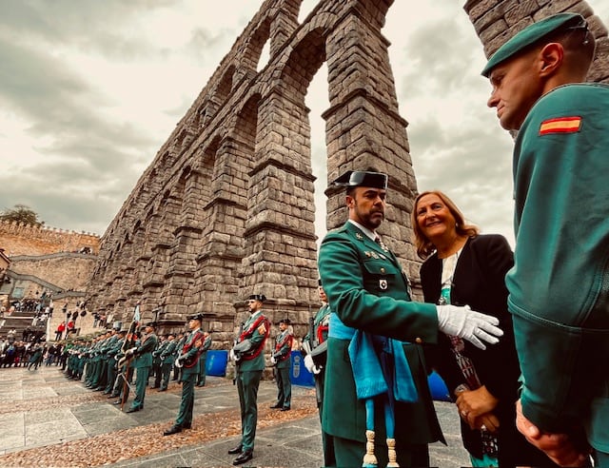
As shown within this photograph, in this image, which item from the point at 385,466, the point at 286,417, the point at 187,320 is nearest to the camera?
the point at 385,466

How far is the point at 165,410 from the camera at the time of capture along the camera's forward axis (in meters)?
5.10

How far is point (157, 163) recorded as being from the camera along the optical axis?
2223 centimetres

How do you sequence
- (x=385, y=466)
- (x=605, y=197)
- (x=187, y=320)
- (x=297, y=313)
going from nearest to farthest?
(x=605, y=197) < (x=385, y=466) < (x=297, y=313) < (x=187, y=320)

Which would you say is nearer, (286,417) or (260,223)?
(286,417)

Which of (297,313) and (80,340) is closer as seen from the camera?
(297,313)

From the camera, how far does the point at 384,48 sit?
7414mm

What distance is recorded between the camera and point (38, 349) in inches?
564

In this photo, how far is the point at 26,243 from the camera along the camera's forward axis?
44438mm

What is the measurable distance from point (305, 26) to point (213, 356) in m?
10.6

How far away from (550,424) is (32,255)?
5880cm

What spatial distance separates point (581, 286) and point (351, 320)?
70cm

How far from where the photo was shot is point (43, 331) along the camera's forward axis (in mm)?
22250

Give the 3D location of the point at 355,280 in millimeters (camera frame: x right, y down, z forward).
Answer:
(225, 204, 1227)

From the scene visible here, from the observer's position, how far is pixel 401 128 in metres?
6.61

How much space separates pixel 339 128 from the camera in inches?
235

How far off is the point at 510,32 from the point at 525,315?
4938 millimetres

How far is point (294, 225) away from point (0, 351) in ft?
60.8

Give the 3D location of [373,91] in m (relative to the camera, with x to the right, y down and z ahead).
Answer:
(1.52, -3.14, 6.12)

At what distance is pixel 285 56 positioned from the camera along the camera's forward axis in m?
8.92

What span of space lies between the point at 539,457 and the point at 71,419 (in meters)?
6.30

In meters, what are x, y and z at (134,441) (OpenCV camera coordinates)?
(-2.11, 2.58, 3.44)

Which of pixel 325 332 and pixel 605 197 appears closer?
pixel 605 197
